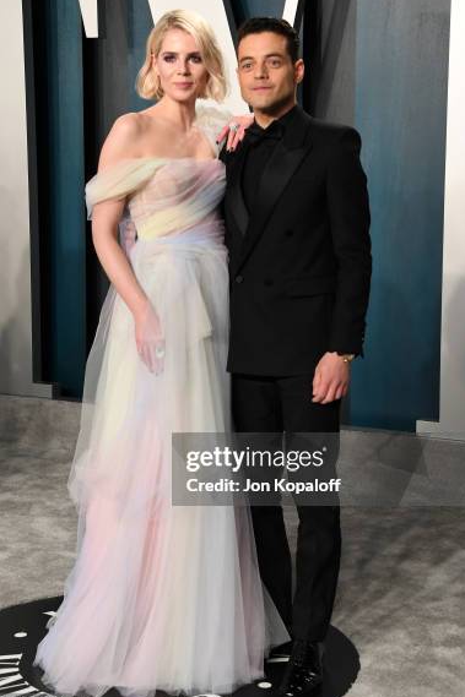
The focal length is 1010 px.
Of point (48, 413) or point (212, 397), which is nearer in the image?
point (212, 397)

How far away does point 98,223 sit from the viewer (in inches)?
103

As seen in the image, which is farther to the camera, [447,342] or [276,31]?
[447,342]

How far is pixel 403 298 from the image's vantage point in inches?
181

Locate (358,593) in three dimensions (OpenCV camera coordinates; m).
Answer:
(0.42, 0.81, 3.35)

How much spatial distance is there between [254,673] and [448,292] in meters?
2.22

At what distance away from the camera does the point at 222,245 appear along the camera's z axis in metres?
2.69

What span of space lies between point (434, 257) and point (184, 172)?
2.16 metres

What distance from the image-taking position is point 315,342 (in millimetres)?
2518

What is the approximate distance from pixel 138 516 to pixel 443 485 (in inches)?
82.8

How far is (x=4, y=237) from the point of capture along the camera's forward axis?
550 cm

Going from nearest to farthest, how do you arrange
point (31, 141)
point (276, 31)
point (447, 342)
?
point (276, 31), point (447, 342), point (31, 141)

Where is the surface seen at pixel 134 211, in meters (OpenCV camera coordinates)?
(-0.26, -0.36, 2.66)

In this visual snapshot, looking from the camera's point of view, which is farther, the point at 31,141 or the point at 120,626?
the point at 31,141

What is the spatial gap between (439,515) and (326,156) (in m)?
2.28

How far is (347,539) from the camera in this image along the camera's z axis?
3.94 meters

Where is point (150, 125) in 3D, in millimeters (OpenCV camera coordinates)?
(-215, -585, 2643)

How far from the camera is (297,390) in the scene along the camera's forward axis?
8.31 feet

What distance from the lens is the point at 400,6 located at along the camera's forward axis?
4.44 m

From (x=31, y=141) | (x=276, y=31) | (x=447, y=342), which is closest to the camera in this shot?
(x=276, y=31)

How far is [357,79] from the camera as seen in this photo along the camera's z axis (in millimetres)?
4543

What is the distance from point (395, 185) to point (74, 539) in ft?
6.85

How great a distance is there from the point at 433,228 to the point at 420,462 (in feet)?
3.41
